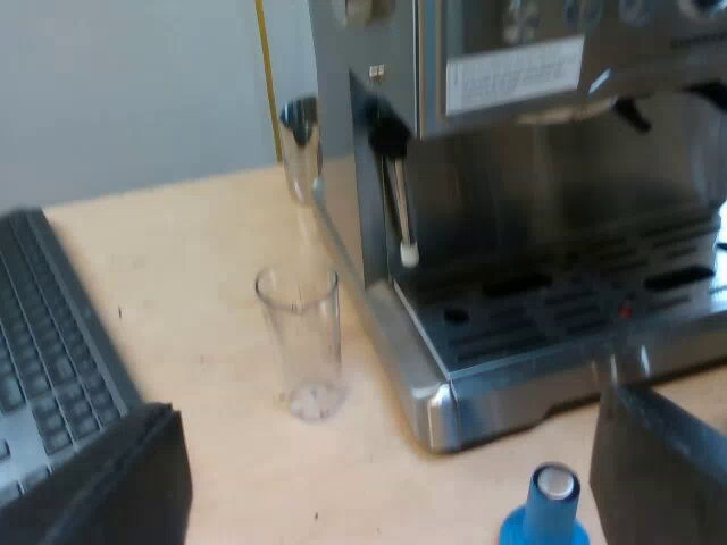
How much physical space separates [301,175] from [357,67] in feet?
0.99

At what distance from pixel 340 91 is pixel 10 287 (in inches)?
13.99

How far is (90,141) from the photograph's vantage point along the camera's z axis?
3.821ft

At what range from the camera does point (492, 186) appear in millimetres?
500

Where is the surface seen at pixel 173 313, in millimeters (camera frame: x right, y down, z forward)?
(-171, 21, 590)

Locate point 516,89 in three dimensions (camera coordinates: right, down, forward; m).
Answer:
(0.068, -0.096, 0.331)

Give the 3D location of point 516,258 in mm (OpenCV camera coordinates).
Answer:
(110, -24, 531)

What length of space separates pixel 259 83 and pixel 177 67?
139 mm

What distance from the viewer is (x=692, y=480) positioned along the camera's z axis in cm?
8.8

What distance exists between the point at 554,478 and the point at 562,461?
99 mm

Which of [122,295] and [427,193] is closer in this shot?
[427,193]

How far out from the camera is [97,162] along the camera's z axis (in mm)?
1189

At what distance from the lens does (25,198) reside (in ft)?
3.88

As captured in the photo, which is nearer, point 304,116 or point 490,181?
point 490,181

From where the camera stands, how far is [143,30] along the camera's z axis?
110.2 cm

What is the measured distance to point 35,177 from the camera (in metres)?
1.17

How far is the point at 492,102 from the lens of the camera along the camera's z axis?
33.1 centimetres

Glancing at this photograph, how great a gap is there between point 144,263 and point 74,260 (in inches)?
2.75

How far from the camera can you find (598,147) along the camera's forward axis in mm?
508

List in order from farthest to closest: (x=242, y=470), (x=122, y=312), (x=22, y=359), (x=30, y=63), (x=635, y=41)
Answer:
(x=30, y=63), (x=122, y=312), (x=22, y=359), (x=242, y=470), (x=635, y=41)

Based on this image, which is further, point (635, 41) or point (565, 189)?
point (565, 189)

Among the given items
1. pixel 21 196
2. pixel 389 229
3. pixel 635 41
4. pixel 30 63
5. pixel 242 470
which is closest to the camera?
pixel 635 41

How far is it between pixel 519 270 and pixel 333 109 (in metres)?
0.18
